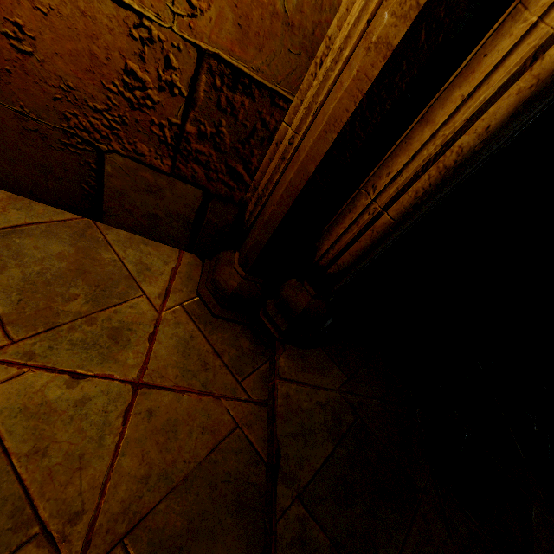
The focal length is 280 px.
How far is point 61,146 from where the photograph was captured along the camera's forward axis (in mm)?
1404

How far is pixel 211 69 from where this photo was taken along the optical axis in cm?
115

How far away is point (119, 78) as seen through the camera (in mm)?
1178

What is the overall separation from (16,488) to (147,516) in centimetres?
48

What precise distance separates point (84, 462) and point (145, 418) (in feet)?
0.84

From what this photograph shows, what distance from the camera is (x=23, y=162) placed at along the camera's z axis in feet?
4.82

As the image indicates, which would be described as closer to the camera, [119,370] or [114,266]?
[119,370]

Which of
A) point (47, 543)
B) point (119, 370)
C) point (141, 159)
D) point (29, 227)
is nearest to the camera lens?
point (47, 543)

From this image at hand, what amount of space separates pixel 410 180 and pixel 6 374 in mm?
1855

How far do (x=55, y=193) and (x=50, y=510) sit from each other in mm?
1537

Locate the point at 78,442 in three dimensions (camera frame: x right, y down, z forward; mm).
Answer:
(-815, 680, 1137)

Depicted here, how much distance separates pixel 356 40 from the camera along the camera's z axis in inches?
39.7

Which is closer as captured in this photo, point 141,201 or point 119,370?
point 119,370

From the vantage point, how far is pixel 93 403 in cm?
123

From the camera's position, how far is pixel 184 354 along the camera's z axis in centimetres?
154

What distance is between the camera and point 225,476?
4.28 ft

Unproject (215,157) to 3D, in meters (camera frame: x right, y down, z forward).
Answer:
(-0.32, -0.62, 1.44)

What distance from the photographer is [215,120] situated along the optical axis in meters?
1.30

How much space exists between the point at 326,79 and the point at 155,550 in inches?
77.6

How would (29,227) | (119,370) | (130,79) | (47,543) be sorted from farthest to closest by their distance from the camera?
1. (29,227)
2. (119,370)
3. (130,79)
4. (47,543)

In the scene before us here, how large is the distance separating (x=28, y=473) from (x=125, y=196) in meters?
1.34

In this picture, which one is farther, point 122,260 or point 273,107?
point 122,260

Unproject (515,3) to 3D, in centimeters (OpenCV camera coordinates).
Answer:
(69, -79, 80)
